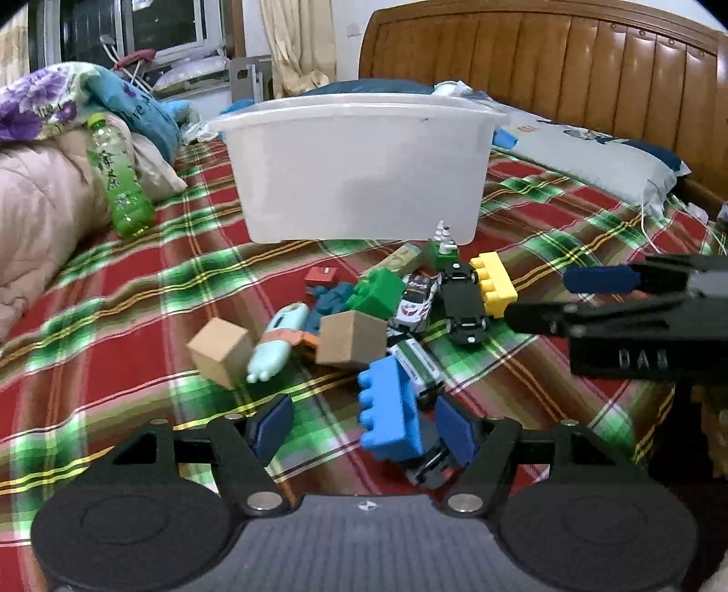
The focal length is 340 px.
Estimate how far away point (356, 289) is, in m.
0.22
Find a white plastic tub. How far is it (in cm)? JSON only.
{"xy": [380, 167], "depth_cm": 27.3}
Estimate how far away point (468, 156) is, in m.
0.26
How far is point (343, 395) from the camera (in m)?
0.20
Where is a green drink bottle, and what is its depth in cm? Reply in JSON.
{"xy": [132, 210], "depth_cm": 36.8}
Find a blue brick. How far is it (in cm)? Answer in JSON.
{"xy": [390, 418], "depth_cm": 13.8}
